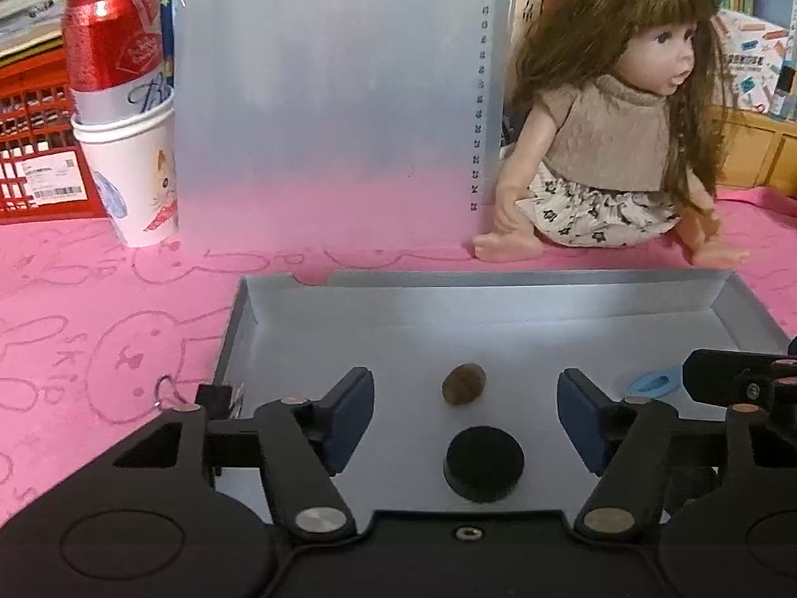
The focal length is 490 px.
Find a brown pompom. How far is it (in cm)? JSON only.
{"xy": [465, 383], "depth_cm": 22.3}
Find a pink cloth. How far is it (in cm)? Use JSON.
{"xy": [63, 323], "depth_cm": 22.2}
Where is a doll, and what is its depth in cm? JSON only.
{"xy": [615, 157], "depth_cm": 33.9}
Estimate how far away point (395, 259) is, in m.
0.32
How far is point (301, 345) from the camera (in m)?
0.24
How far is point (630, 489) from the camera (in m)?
0.07
